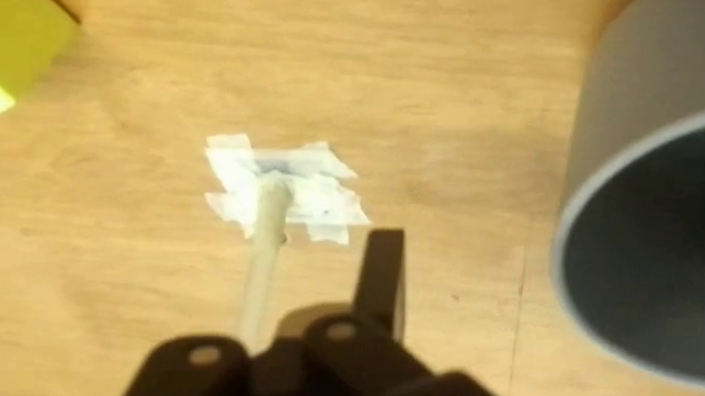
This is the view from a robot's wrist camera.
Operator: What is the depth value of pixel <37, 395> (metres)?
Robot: Approximately 0.380 metres.
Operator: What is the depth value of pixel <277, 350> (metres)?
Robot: Approximately 0.124 metres.
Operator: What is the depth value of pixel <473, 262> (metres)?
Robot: Approximately 0.251 metres.
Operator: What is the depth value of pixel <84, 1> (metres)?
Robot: Approximately 0.204 metres.
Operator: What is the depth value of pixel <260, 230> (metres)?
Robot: Approximately 0.230 metres.
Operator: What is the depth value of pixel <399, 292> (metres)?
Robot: Approximately 0.137 metres.
